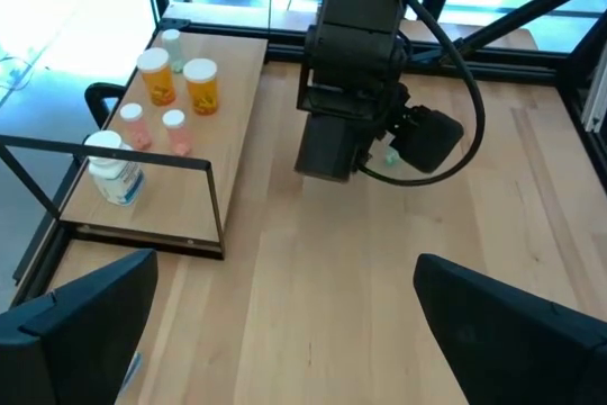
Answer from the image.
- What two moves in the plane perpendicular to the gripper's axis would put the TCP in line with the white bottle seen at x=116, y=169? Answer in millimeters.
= 160 left, then 41 down
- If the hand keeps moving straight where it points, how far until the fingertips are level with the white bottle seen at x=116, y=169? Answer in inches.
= 11.3
